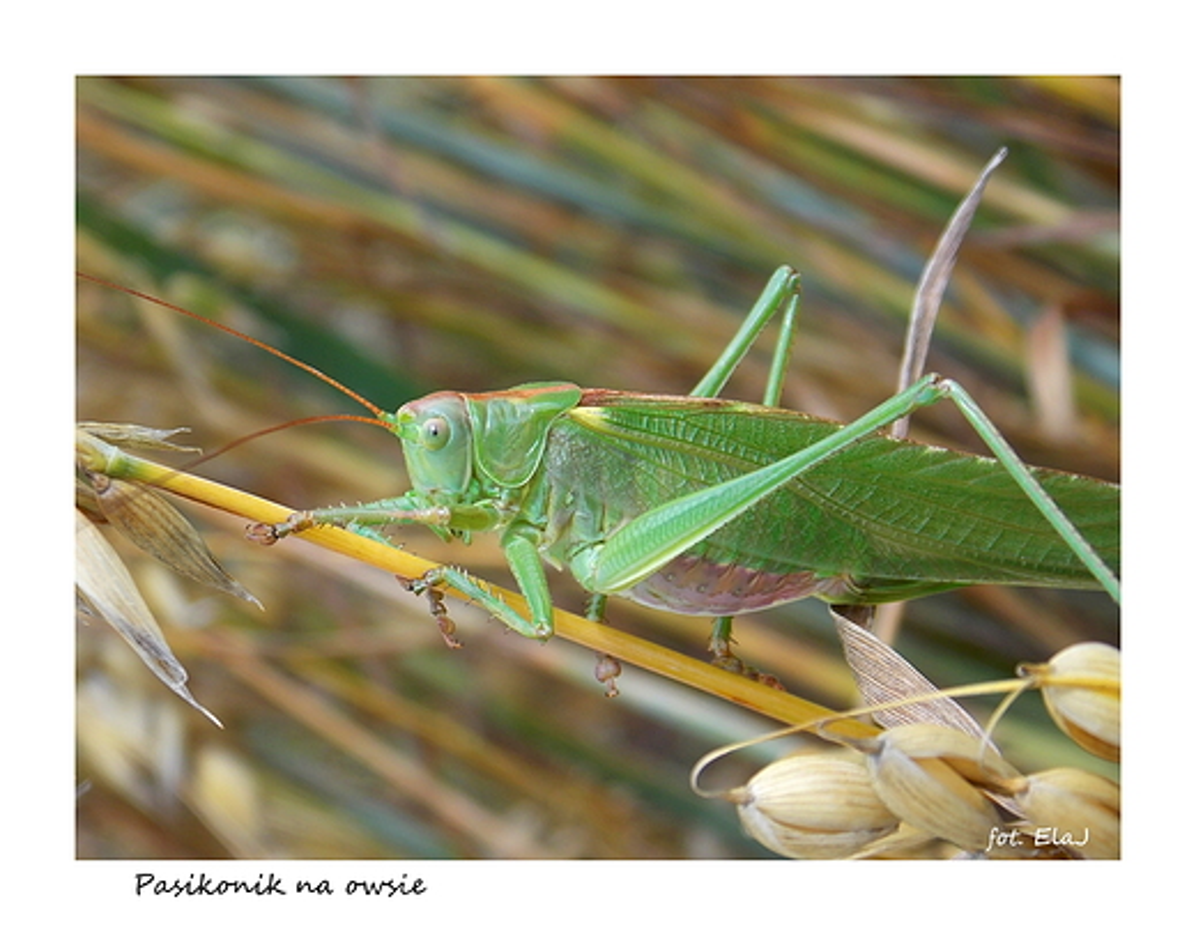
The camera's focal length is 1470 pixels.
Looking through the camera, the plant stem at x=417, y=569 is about 0.08m away.
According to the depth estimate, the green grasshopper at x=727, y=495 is 0.08m from the camera.
